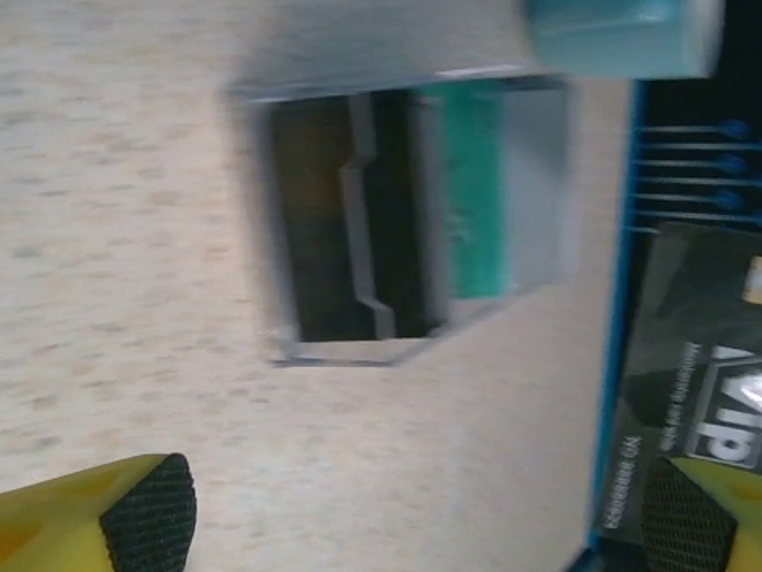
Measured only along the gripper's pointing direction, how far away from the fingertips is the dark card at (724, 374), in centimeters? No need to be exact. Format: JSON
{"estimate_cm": 6}
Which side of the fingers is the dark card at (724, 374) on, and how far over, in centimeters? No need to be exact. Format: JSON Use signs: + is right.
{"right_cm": 7}
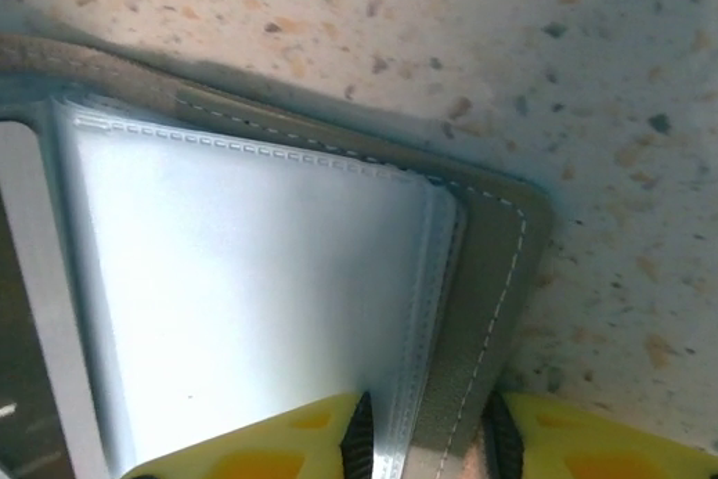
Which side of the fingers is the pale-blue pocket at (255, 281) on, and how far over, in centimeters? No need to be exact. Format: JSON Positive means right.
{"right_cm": -3}
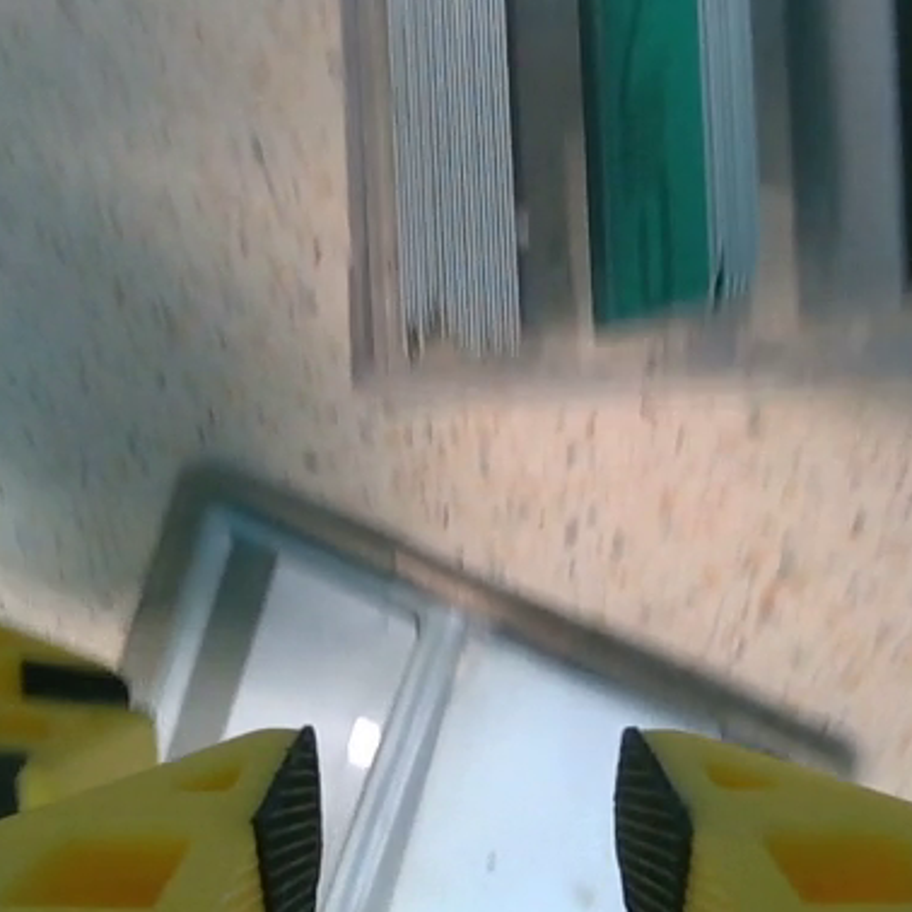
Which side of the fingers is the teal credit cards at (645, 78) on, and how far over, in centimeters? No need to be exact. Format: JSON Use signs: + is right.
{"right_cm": 3}
